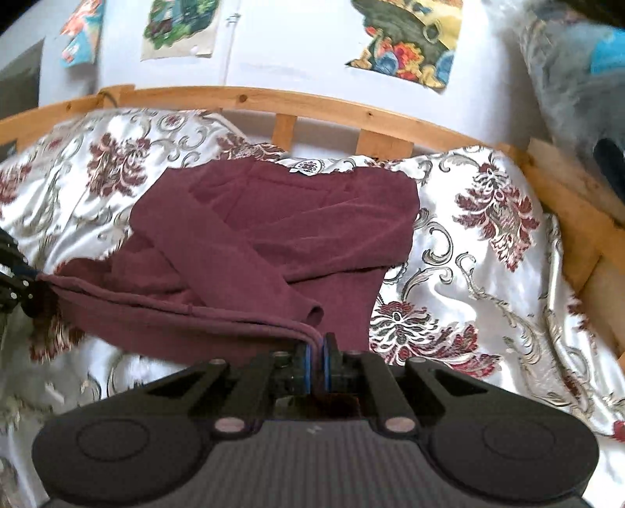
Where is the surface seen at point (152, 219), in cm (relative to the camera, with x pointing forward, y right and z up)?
(37.0, -23.8, 7.5)

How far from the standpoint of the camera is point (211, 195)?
431 millimetres

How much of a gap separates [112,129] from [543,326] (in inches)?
31.54

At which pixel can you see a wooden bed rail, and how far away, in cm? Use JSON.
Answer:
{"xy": [273, 102], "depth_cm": 55.5}

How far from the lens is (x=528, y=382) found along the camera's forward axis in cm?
18.4

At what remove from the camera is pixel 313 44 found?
20.60 inches

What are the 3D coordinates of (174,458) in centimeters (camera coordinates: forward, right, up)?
(4.1, -2.6, -3.5)

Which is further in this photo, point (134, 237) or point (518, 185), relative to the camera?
point (518, 185)

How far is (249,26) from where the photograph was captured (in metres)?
0.509

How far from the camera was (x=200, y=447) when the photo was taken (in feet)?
0.151

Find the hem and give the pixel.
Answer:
[175,305]

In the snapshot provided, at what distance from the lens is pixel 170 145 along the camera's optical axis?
0.513 meters

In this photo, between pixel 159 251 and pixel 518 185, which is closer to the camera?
pixel 159 251

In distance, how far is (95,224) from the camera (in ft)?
1.153

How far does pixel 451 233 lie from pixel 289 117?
426 mm

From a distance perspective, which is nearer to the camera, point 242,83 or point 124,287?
point 124,287

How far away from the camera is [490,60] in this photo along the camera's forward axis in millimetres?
452

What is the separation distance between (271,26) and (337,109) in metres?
0.290

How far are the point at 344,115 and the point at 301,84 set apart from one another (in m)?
0.151
